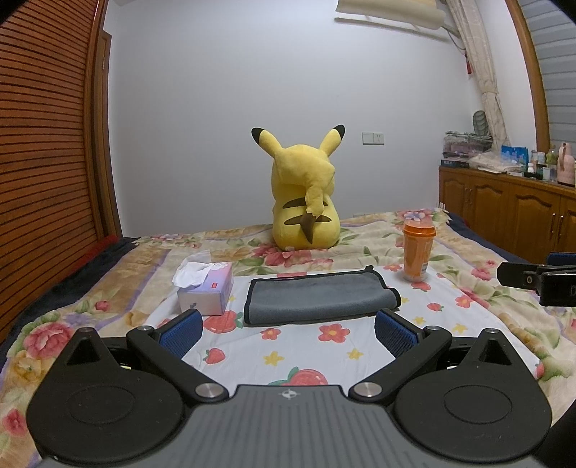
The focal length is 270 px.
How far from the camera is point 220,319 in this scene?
49.1cm

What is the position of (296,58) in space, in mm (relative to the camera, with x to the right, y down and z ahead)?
(39, -1341, 1531)

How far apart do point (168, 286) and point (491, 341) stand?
27.80 inches

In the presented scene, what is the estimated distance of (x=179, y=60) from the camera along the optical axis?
1.444 metres

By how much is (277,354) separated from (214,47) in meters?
1.980

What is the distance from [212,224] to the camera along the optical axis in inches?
73.51

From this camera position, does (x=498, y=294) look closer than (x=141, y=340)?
No

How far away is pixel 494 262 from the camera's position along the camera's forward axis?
66.7 centimetres

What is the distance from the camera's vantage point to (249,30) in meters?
1.425

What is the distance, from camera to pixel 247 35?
1.437 metres

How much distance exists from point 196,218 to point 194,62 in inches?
45.84

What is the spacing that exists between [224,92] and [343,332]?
1753 mm

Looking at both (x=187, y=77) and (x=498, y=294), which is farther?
(x=187, y=77)

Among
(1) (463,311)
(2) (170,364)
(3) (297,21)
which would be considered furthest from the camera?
(3) (297,21)

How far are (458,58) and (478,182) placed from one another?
1.217m

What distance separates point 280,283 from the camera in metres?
0.611

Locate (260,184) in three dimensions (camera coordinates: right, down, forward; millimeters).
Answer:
(-212, -450, 1806)

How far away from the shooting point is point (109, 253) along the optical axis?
0.781 meters

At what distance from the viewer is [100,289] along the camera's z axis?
576mm

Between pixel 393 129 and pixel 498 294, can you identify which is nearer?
pixel 498 294

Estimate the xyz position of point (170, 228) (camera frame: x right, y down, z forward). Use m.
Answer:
(-0.896, -0.156, 1.846)

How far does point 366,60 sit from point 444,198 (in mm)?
1231

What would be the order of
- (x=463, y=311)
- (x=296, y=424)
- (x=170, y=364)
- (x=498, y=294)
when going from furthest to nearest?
(x=498, y=294), (x=463, y=311), (x=170, y=364), (x=296, y=424)
